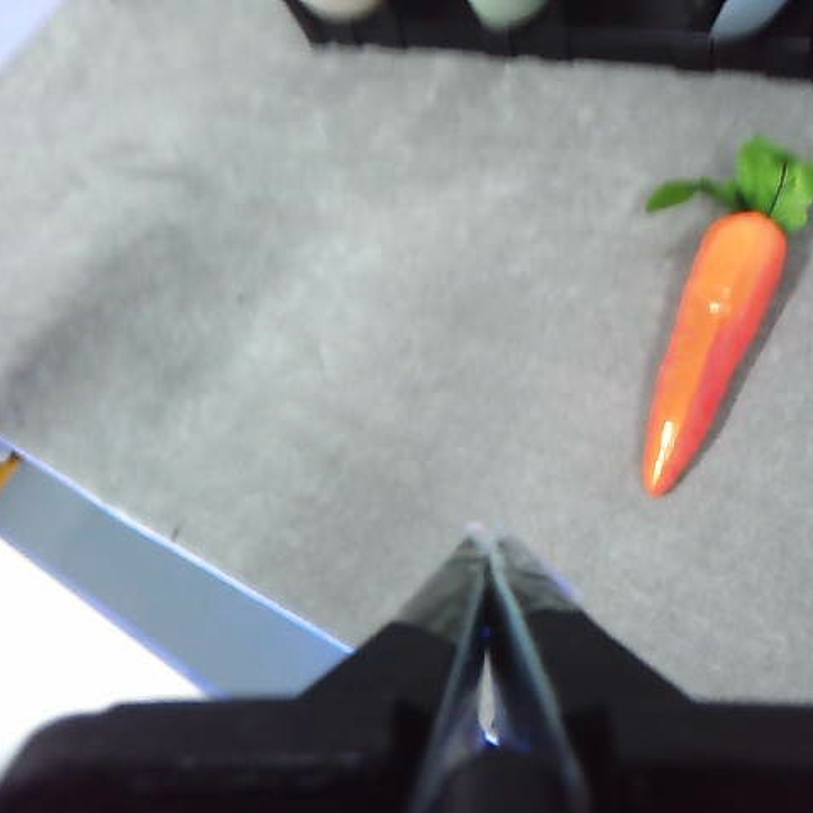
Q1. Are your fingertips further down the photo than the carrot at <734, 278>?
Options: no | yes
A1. yes

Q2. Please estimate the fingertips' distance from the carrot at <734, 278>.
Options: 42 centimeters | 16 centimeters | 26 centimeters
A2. 26 centimeters

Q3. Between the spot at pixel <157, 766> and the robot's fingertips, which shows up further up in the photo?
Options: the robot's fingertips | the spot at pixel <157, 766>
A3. the robot's fingertips

